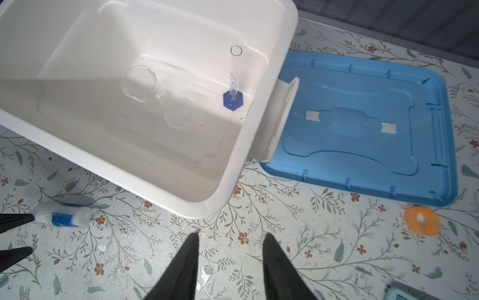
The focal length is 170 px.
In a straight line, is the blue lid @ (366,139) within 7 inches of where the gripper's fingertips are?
no
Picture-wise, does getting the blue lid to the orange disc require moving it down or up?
down
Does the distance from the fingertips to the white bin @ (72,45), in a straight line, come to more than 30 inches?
no
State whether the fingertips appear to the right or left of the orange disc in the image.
left
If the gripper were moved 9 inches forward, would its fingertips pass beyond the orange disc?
yes
